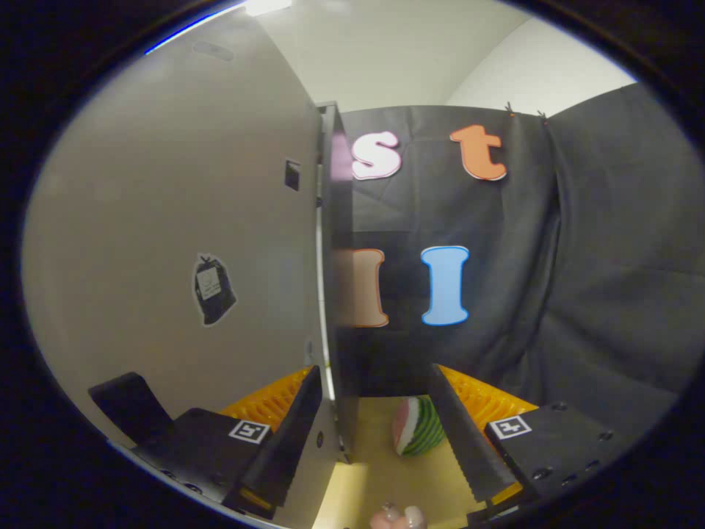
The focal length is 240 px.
Looking through the camera, the spot at x=414, y=212 is about 74 centimeters away.
The spot at x=570, y=335 sits 50 centimeters from the camera.
The distance between the lens and the spot at x=370, y=186 is 77 centimeters.
Between the spot at x=412, y=288 and the spot at x=322, y=189, the one that comes first in depth is the spot at x=322, y=189.
From the viewpoint of this photo, the spot at x=434, y=306 is 76 centimeters away.
The estimated depth of the spot at x=578, y=225 from the camera is 50 centimeters.
